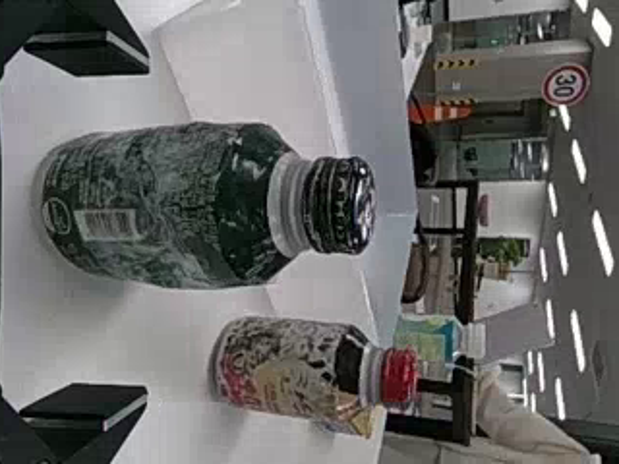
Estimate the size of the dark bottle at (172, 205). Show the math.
Real span ≈ 13.4 cm
Edge pixels: (39, 205), (372, 205)
Span in pixels = 372 − 39 = 333 px
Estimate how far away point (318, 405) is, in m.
0.260
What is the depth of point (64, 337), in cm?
18.2
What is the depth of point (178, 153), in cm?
15.5
